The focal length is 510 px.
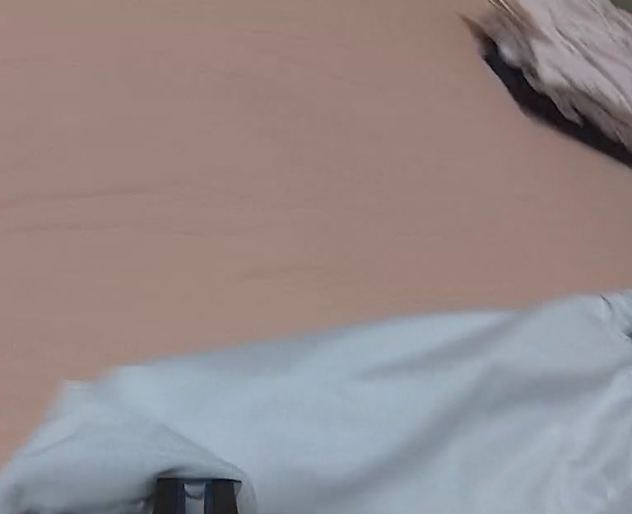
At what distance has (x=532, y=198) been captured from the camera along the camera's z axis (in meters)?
0.34

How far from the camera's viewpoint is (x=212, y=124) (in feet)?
0.83

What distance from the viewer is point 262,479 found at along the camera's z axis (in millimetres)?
135

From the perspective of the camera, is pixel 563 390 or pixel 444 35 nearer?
pixel 563 390

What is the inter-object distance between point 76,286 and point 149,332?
0.111ft

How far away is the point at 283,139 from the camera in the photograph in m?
0.27

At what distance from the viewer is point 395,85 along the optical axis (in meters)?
0.35

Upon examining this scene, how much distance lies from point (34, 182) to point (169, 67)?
11.2 cm

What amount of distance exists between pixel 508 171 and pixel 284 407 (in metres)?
0.27

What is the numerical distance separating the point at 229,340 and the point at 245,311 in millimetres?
15

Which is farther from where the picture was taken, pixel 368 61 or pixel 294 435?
pixel 368 61

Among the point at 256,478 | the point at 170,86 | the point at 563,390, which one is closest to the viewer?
the point at 256,478

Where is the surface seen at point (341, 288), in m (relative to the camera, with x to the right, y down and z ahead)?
(0.012, 0.014, 0.226)

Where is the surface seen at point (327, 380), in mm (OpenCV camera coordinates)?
(4, 39, 159)

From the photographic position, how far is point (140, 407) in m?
0.13

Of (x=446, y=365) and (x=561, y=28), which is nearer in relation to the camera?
(x=446, y=365)

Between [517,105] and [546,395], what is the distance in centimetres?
31.1

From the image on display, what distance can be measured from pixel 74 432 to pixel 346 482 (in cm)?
8.3

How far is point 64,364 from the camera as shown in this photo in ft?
0.52

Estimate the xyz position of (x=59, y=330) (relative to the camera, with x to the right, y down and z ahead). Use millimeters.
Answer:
(-92, 25, 165)

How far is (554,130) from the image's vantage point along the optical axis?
43.6cm

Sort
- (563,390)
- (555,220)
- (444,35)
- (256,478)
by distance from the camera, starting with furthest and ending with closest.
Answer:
(444,35)
(555,220)
(563,390)
(256,478)

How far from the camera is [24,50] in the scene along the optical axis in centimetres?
23.9
